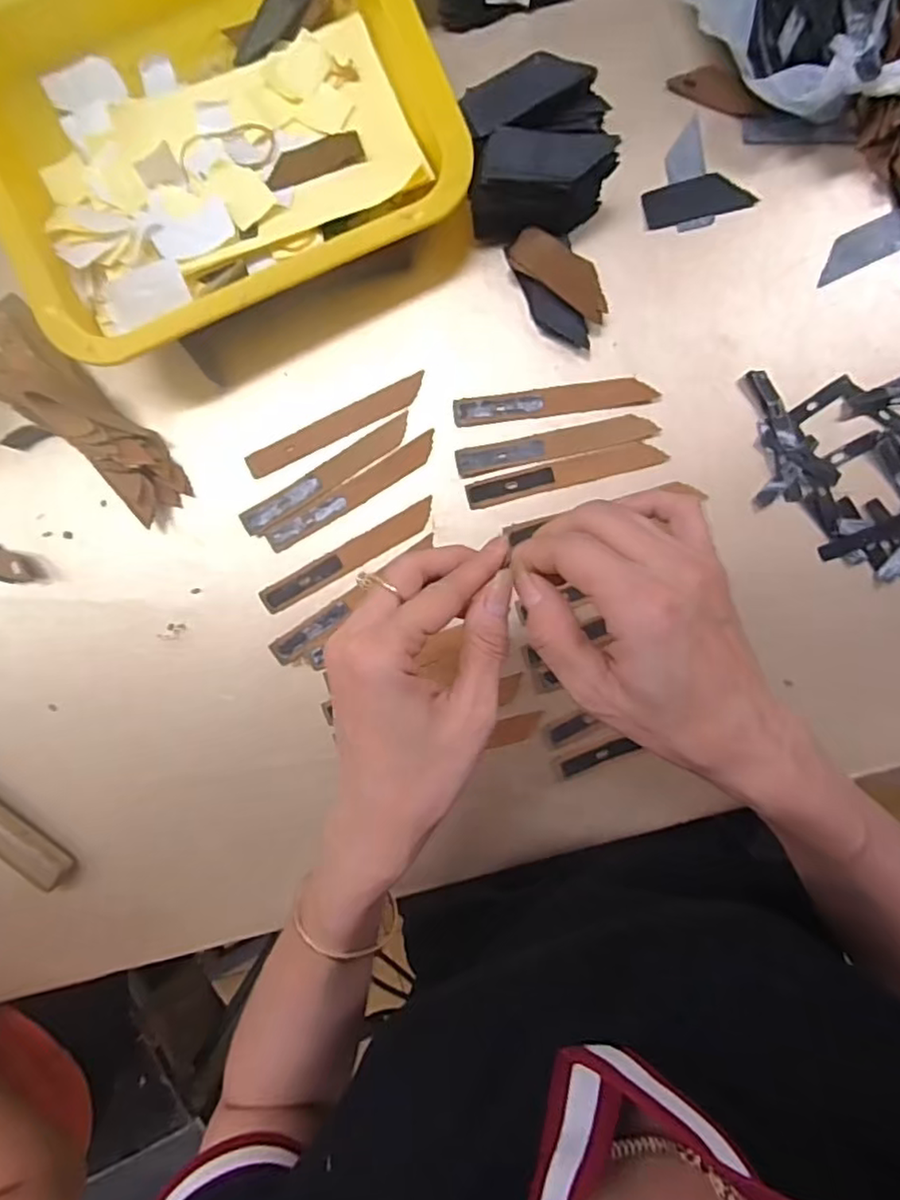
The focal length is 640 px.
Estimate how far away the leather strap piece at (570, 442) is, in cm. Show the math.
Opposite edges: (456, 465), (654, 424)
True span ≈ 12.8 cm
Span in pixels = √((654 − 456)² + (465 − 424)²) = 202 px
Depth = focal length × true span ÷ span in pixels = 640 × 12.8 ÷ 202 = 40.6 cm
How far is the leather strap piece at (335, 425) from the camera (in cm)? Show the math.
Opposite edges: (247, 469), (422, 383)
True span ≈ 12.5 cm
Span in pixels = √((422 − 247)² + (469 − 383)²) = 195 px
Depth = focal length × true span ÷ span in pixels = 640 × 12.5 ÷ 195 = 41.0 cm
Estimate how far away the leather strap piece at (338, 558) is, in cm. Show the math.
Opposite edges: (264, 606), (430, 512)
True span ≈ 12.4 cm
Span in pixels = √((430 − 264)² + (606 − 512)²) = 191 px
Depth = focal length × true span ÷ span in pixels = 640 × 12.4 ÷ 191 = 41.5 cm
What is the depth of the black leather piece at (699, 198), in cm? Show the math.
Opposite edges: (647, 228), (758, 198)
True span ≈ 7.1 cm
Span in pixels = √((758 − 647)² + (228 − 198)²) = 115 px
Depth = focal length × true span ÷ span in pixels = 640 × 7.1 ÷ 115 = 39.5 cm
